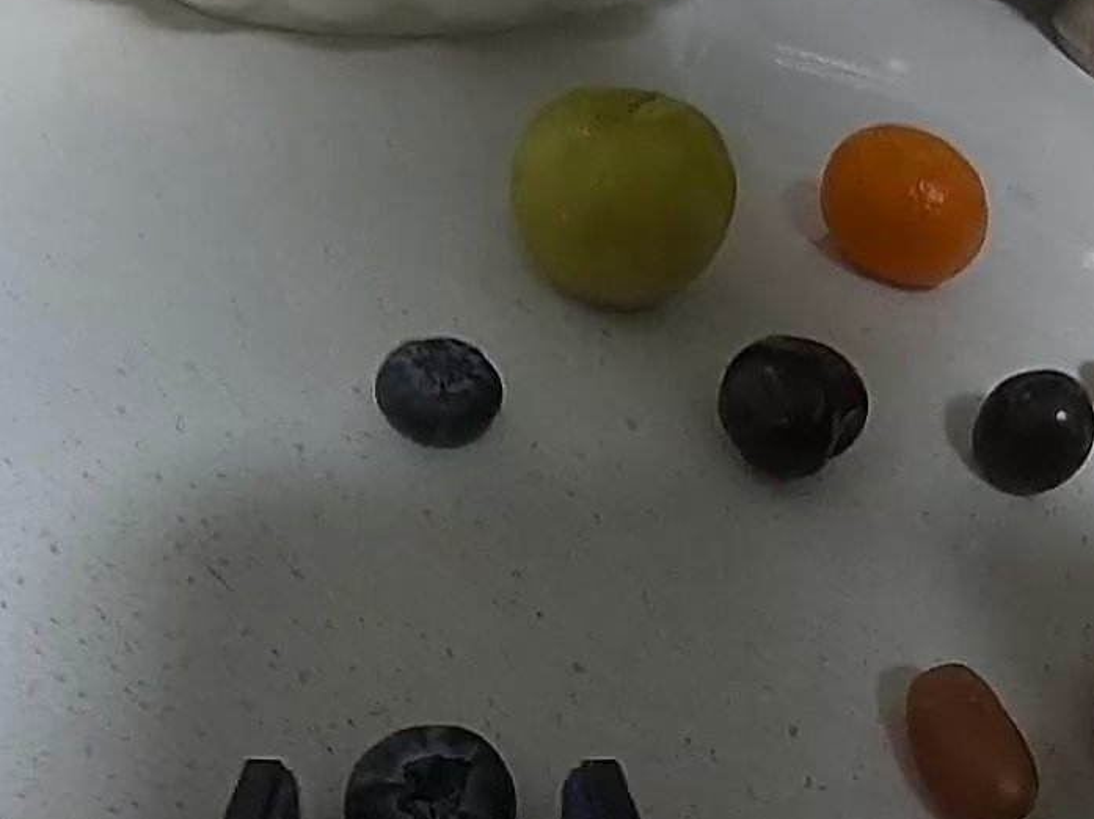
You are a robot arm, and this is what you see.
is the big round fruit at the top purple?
No, it's green.

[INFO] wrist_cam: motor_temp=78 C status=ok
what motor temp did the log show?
78 C

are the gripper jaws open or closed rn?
They're open, with a gap between the two tips.

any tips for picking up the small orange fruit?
Grip it gently around the middle, since it looks soft and could squash or roll away.

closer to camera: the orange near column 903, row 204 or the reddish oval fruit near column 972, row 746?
The reddish oval fruit

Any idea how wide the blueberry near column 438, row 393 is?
Roughly 0.023m

